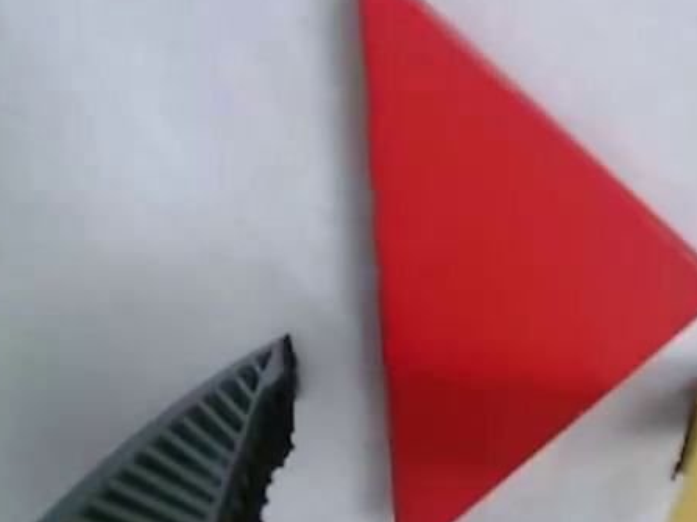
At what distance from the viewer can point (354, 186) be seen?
103 mm

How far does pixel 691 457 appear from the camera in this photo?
97mm

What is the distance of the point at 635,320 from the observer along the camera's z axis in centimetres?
10.0

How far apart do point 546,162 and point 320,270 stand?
0.04 metres

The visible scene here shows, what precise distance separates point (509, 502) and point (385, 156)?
0.204 feet

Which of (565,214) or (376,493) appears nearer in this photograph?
(565,214)

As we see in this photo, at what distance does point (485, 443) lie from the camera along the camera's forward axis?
0.11 m

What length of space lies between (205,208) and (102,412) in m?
0.04

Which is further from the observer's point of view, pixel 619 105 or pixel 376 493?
pixel 376 493

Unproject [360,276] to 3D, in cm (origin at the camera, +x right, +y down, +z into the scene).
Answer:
(0.2, 0.2, 10.8)

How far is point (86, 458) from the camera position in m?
0.12

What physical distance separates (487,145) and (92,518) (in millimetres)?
68

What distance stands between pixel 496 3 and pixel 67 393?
9.2cm

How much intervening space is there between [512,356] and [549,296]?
1.1cm

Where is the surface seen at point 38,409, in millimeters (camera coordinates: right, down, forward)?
(-54, 26, 122)

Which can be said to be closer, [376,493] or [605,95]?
[605,95]

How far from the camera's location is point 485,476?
0.362ft

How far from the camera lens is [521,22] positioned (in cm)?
9.3

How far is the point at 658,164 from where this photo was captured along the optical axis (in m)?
0.10

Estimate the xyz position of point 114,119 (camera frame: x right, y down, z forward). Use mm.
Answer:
(-35, -21, 104)

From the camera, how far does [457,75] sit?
0.09 metres
